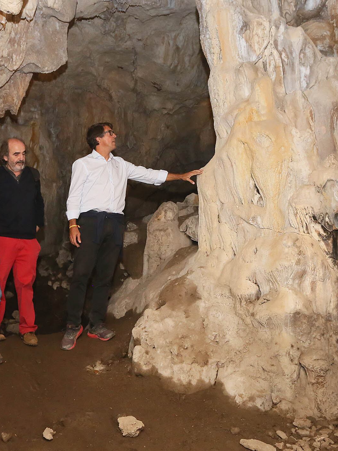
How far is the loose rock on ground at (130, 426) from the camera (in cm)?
372.3
